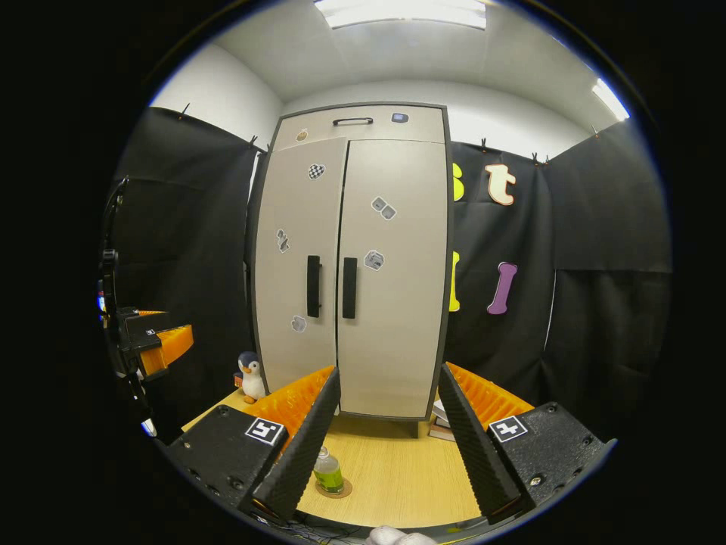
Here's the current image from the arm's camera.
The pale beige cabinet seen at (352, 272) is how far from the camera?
I'd estimate 0.483 m.
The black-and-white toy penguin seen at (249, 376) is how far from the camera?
I'd estimate 0.601 m.
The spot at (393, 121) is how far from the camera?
I'd estimate 0.478 m.
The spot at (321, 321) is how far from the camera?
I'd estimate 0.512 m.
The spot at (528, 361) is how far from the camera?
I'd estimate 0.929 m.
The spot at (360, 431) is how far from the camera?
I'd estimate 0.564 m.
